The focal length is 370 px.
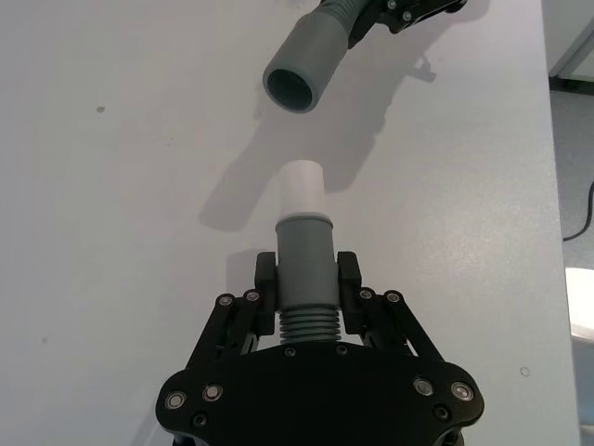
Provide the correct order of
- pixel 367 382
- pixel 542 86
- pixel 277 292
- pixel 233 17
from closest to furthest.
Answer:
pixel 367 382
pixel 277 292
pixel 542 86
pixel 233 17

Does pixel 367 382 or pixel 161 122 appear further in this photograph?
pixel 161 122

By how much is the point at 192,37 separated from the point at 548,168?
0.996 feet

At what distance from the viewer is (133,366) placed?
20.3 cm

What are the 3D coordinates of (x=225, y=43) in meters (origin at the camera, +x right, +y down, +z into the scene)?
(-0.062, -0.158, 0.318)

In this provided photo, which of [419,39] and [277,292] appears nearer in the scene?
[277,292]

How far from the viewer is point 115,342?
0.682 ft

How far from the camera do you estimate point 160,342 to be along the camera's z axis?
0.21 meters

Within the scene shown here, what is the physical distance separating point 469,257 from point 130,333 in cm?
21.0

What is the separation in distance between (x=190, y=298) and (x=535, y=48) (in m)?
0.32

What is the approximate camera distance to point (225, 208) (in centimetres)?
25.2

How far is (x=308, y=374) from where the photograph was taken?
0.330 feet

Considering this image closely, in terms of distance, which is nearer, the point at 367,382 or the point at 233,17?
the point at 367,382

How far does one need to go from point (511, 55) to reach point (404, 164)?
0.14 meters

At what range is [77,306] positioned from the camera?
0.21 meters

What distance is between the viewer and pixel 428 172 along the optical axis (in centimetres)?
25.2

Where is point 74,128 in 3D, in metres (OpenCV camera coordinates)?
(-0.166, -0.072, 0.272)

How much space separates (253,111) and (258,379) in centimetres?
22.9

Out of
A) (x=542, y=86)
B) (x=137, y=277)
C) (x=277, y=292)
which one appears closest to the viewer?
(x=277, y=292)

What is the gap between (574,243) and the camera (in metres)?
1.14

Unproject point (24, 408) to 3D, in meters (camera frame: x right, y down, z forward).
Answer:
(-0.144, 0.098, 0.192)

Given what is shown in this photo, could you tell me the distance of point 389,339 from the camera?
0.423 ft

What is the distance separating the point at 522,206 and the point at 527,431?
132 millimetres
